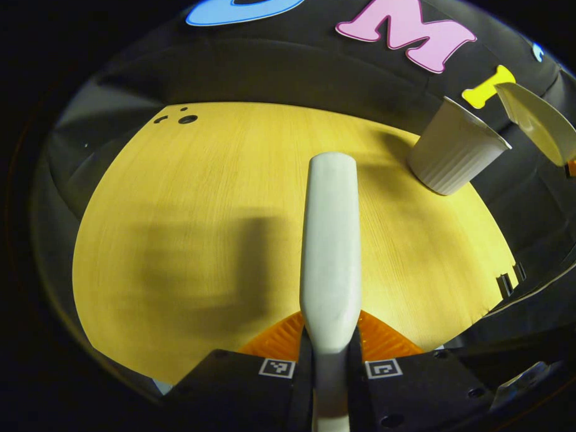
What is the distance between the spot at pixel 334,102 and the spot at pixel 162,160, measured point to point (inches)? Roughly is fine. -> Close to 20in.
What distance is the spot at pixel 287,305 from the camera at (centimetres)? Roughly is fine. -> That's 22cm.
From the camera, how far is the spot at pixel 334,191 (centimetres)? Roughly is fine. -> Depth: 13cm.
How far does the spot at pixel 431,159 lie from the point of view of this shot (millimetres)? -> The depth is 360mm.
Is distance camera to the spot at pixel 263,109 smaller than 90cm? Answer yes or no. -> Yes.
